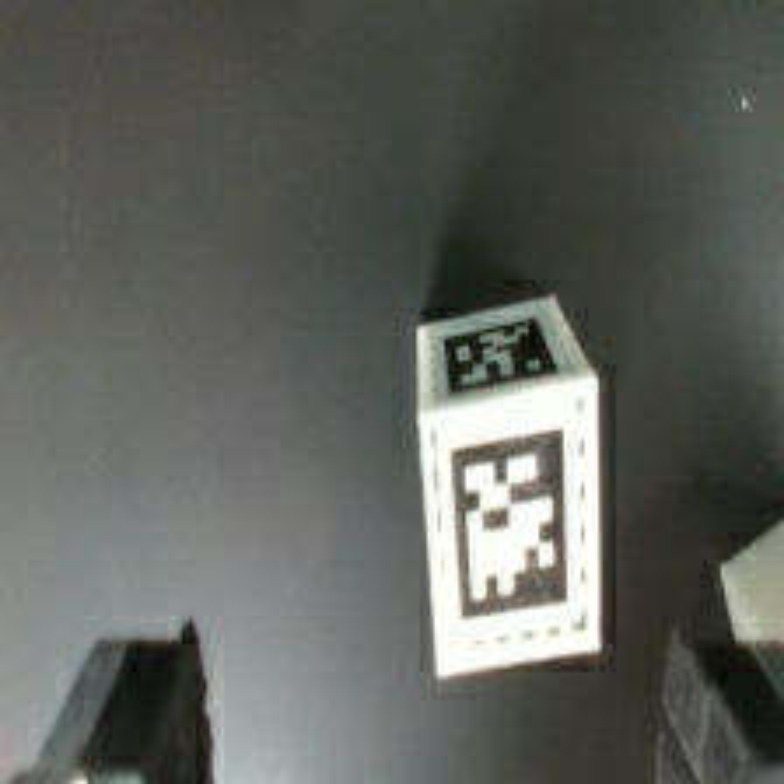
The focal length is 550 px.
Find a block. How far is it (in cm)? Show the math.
Position in the image: (509, 397)
Opposite edges: (426, 490), (597, 484)
Size in the image = √((597 - 426)² + (490 - 484)²) = 171 px
Actual size ≈ 3.0 cm
Depth = focal length × actual size / size in the image = 550 × 3.0 / 171 = 9.6 cm
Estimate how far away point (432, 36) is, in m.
0.112
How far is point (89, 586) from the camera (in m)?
0.138
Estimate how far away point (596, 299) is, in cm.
12.2
